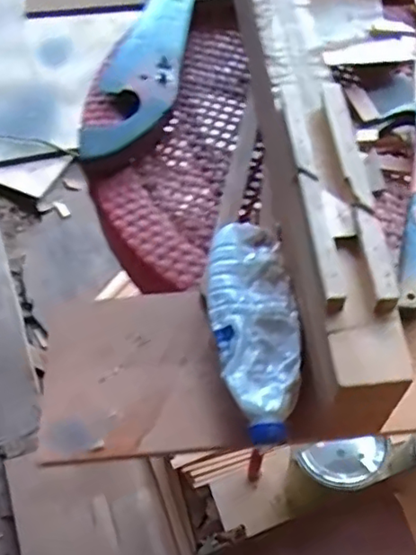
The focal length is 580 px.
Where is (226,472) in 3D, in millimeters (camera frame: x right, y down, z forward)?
(38, 394, 1140)

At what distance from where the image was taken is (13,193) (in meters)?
1.538

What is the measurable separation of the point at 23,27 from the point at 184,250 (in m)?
1.461

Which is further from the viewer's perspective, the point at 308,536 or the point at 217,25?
the point at 217,25

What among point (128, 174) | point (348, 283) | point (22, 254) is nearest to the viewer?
point (348, 283)

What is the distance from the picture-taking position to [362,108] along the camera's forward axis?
2.298 ft

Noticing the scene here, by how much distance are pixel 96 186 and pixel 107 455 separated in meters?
0.289

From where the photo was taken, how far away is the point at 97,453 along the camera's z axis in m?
0.450

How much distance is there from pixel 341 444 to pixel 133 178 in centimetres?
56.6

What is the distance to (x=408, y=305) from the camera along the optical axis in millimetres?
490

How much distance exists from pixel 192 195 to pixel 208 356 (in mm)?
210

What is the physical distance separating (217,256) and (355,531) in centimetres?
26.0

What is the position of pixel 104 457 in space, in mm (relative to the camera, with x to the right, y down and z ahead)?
(-81, 141, 449)

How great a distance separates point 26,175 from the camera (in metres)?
1.532

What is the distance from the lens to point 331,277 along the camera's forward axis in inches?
15.58

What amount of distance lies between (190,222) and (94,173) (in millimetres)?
111

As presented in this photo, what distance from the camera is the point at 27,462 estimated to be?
4.014 feet

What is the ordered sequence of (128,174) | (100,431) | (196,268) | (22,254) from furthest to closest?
(22,254)
(128,174)
(196,268)
(100,431)

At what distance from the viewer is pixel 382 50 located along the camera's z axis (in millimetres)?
744

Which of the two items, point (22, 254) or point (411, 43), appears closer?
point (411, 43)

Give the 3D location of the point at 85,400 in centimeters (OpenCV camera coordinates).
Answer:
(-10.2, 10.3, 48.4)

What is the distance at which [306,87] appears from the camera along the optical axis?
0.527 meters

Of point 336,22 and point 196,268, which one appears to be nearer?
point 196,268
